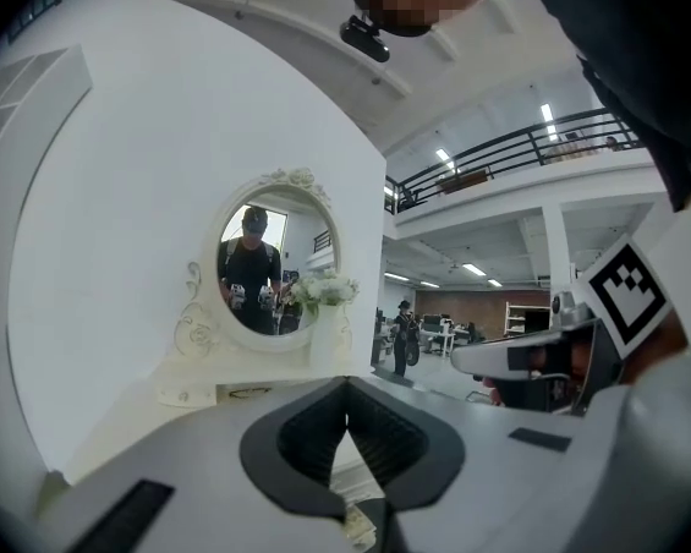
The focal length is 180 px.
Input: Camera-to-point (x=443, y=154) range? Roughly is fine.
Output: Roughly 13 feet.
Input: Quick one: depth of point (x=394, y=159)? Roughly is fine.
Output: 15 feet from the camera.
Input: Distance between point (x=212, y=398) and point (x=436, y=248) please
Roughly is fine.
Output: ~14 feet
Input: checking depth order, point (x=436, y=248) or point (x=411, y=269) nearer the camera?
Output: Point (x=436, y=248) sits closer.
